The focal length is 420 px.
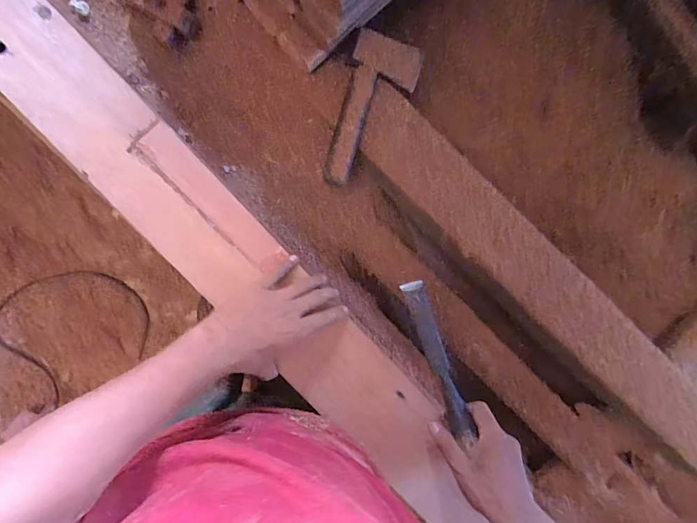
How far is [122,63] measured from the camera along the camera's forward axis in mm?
644

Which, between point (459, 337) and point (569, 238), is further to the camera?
point (569, 238)

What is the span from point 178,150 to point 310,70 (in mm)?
268

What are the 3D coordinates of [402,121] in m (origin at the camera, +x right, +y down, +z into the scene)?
(0.086, -0.227, 0.687)

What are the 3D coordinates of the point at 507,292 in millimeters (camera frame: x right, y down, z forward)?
(264, 51, 719)

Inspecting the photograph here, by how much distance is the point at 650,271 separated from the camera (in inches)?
37.65

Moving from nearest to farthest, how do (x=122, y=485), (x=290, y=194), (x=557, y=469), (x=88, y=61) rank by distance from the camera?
(x=122, y=485), (x=88, y=61), (x=290, y=194), (x=557, y=469)

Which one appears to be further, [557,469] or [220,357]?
[557,469]

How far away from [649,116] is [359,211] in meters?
0.753

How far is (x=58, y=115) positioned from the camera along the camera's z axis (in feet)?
1.579

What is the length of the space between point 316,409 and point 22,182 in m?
1.328

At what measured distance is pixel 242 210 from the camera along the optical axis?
51.0 centimetres

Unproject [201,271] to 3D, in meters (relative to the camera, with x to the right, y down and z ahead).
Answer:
(-0.175, 0.011, 0.487)

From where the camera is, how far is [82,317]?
1291 mm

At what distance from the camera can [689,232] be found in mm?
930

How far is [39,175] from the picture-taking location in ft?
4.228

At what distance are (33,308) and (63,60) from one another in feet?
3.549

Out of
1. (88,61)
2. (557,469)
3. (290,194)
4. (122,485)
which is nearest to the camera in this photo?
(122,485)

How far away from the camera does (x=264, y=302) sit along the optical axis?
1.505ft

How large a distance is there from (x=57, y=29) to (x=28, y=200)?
3.475 ft

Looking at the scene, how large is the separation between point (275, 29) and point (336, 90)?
13.0cm

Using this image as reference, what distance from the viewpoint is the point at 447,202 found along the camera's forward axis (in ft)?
2.285

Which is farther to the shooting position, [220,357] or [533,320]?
[533,320]
